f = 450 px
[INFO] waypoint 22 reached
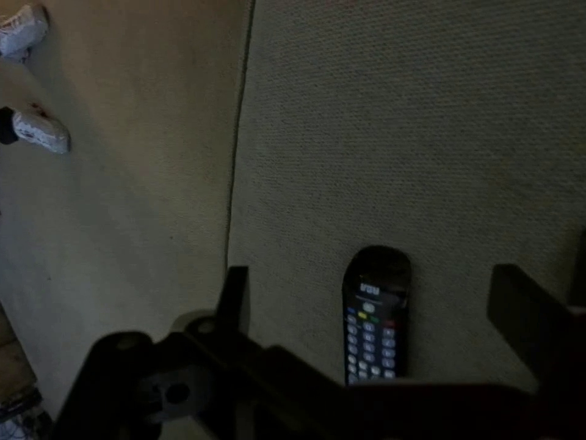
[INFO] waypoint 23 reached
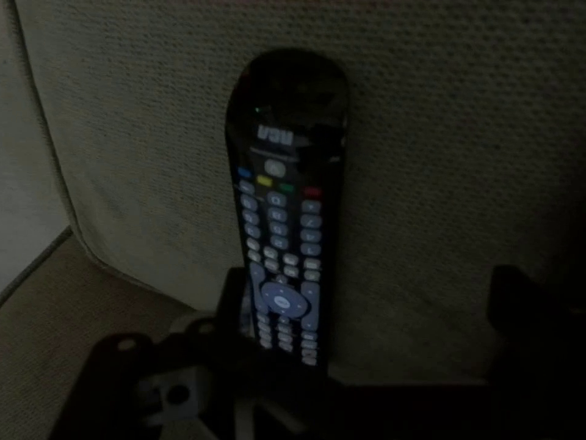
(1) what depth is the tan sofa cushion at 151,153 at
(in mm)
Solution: 245
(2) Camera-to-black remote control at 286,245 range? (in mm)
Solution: 196
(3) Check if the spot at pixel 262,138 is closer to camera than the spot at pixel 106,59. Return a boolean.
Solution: true
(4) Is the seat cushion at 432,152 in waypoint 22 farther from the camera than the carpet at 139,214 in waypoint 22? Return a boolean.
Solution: false
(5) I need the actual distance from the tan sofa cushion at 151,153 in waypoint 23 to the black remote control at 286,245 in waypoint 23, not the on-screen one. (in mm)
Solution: 101
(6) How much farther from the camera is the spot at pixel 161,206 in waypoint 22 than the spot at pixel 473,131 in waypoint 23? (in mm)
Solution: 1134
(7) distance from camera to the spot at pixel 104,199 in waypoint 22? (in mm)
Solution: 1495
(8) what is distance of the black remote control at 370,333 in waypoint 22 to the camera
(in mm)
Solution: 311
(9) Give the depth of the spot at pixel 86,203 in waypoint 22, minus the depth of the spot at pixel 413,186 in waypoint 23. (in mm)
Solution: 1405
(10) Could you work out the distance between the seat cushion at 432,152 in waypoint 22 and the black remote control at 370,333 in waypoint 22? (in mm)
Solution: 129
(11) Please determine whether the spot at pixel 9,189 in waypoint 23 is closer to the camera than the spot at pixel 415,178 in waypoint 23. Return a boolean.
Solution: false
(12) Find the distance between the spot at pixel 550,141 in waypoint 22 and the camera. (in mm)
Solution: 239
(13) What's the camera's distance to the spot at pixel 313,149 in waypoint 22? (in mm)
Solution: 338
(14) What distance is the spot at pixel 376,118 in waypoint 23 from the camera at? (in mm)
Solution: 171
